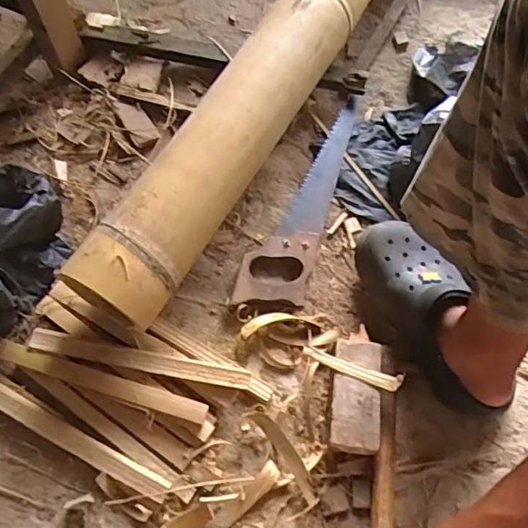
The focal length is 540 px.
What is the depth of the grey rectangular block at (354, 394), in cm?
66.0
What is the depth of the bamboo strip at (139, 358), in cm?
65.3
